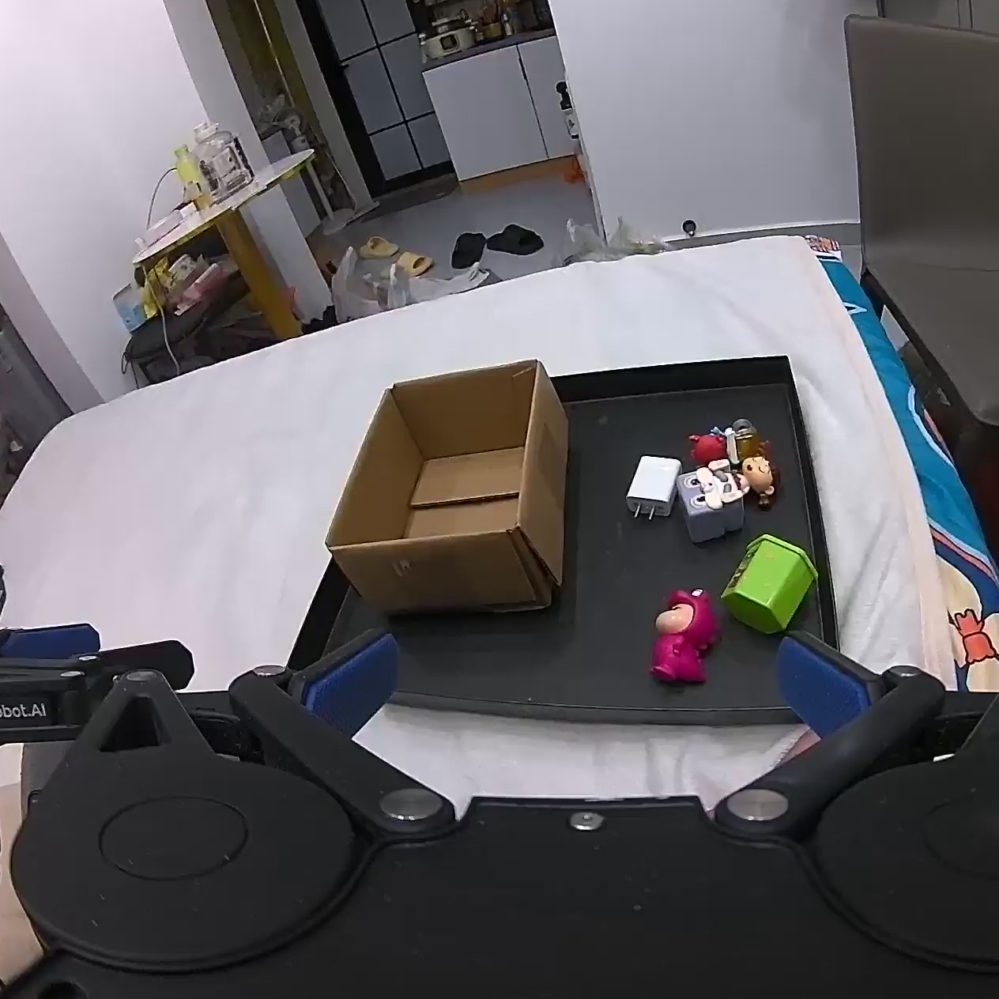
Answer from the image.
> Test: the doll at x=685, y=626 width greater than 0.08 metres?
no
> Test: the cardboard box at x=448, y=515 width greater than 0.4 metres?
no
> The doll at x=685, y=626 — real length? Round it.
0.06 metres
